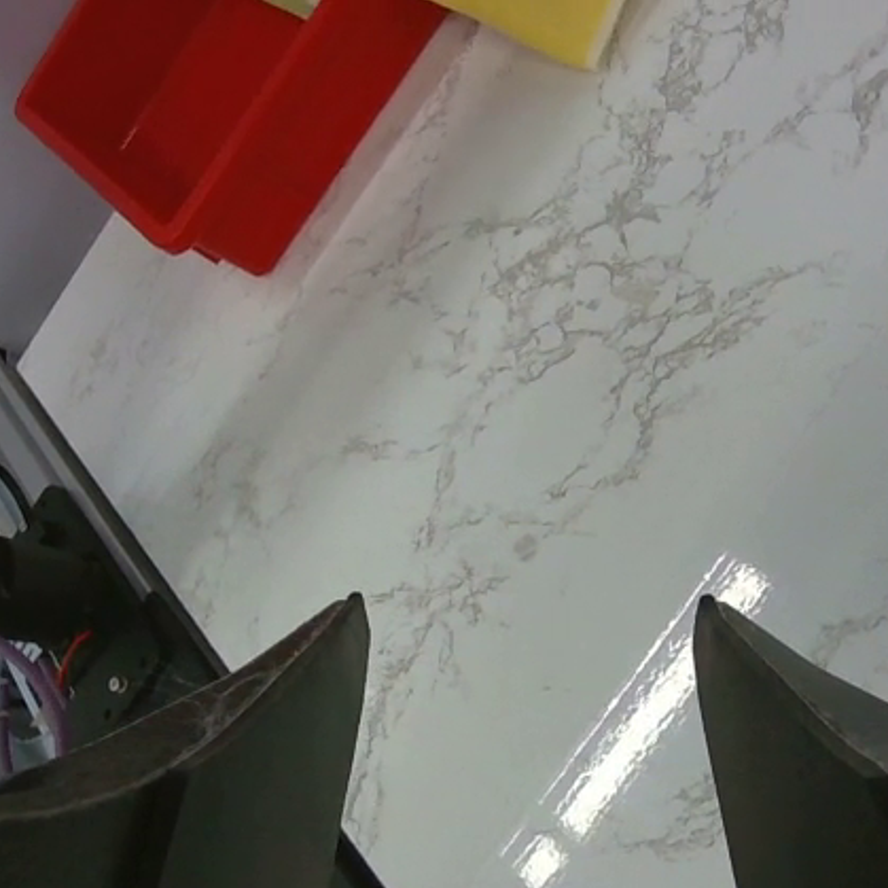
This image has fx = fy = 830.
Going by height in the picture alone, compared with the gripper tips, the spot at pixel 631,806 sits lower.
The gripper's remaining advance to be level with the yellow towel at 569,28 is 40.3 cm.
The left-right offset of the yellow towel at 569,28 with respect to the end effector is 2.1 cm right.
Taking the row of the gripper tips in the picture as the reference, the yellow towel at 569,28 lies above it.
